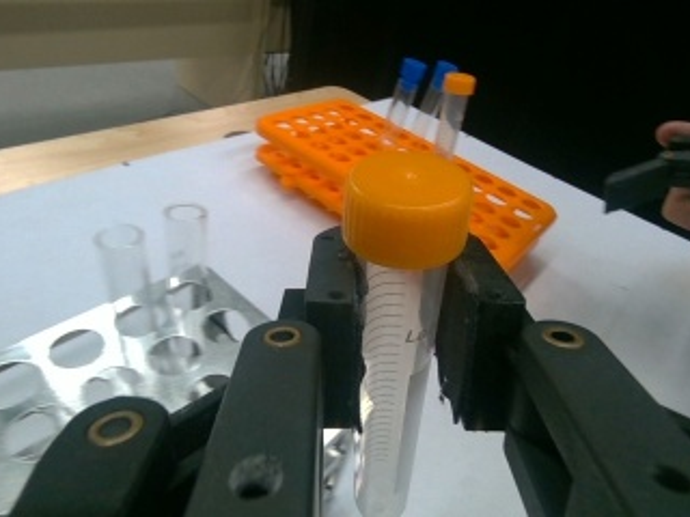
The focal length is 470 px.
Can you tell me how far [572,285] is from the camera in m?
0.392

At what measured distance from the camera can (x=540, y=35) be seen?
40.35 inches

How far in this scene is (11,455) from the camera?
0.134 meters

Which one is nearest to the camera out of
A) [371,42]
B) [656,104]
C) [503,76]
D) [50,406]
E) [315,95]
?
[50,406]

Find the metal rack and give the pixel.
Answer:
(18,378)

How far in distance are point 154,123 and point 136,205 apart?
19.0 centimetres

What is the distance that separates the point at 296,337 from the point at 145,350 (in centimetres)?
12.1

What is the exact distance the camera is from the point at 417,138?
43.2 centimetres

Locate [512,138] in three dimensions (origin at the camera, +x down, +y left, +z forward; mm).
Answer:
(-293, -409, 1145)

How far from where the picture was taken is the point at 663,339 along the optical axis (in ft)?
1.173

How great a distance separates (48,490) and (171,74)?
239.6 centimetres

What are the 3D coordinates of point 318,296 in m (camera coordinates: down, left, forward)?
(0.007, 0.005, 0.081)

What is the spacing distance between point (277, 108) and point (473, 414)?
0.573m

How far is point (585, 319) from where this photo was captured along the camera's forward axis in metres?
0.359

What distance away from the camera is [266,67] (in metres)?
1.857

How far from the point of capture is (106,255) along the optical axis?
15.8 centimetres

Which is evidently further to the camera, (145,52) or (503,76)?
(145,52)

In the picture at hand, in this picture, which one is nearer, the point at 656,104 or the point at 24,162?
the point at 24,162
